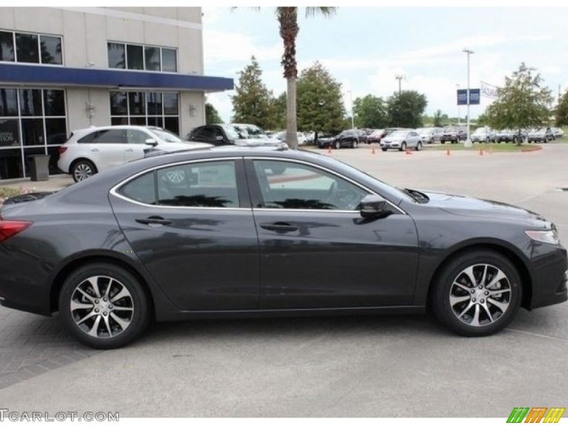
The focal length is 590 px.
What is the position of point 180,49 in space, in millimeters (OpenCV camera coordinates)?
(-4440, -7034, 25383)

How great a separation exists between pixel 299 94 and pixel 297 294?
49.9 m

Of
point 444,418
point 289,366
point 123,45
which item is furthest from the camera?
point 123,45

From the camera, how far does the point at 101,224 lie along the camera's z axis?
4.62 m

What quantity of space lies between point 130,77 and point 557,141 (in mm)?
51018

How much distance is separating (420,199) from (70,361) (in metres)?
3.18

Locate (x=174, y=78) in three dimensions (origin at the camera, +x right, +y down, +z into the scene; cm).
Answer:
(-434, -531, 2325)

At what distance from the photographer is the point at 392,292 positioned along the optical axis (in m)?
4.73

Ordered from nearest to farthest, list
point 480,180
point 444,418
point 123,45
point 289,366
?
1. point 444,418
2. point 289,366
3. point 480,180
4. point 123,45

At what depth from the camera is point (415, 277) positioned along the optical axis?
471cm

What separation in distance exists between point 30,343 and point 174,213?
5.53ft

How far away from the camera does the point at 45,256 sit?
4.59m

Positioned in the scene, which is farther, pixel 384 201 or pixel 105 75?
pixel 105 75

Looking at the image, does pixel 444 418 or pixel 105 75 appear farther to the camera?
pixel 105 75

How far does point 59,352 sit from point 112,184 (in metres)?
1.41

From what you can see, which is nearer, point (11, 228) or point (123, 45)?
point (11, 228)

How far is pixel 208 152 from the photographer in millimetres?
4923

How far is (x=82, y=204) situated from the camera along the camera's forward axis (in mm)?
4757

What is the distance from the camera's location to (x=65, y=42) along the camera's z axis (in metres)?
20.9

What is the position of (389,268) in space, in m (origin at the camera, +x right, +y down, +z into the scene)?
(0.83, 0.44, 4.69)

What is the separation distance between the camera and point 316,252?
464 cm

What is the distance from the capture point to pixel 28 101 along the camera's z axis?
1989 cm

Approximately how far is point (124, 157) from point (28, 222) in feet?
43.9
